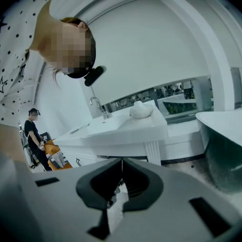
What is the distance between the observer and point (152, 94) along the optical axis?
2.495 ft

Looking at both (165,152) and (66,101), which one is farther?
(66,101)

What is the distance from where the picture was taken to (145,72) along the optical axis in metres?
0.66

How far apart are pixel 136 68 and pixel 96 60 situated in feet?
1.96

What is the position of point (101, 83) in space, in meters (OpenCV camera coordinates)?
(-0.268, -0.503, 0.889)

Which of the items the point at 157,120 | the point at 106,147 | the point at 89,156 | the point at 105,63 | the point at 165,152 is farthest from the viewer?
the point at 105,63

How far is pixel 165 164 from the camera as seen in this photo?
75.9 cm

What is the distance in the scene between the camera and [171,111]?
51.25 inches

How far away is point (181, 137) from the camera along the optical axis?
57.5cm

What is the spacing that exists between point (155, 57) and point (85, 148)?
1.03 metres

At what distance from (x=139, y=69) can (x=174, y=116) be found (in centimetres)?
87.2

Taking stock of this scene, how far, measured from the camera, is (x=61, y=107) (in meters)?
1.16

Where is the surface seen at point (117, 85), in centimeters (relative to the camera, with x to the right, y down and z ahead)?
(-5.1, -43.4, 82.4)

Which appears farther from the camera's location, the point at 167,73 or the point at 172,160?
the point at 172,160

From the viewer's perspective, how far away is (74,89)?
872mm

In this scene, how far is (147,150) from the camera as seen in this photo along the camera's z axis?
0.812ft

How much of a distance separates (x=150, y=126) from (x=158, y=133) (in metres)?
0.03

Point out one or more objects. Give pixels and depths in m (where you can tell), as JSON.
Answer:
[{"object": "tub", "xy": [236, 146]}, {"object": "person", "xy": [35, 137]}, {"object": "white sink counter", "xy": [113, 132], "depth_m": 0.234}, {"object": "faucet", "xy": [104, 114], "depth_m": 0.735}]
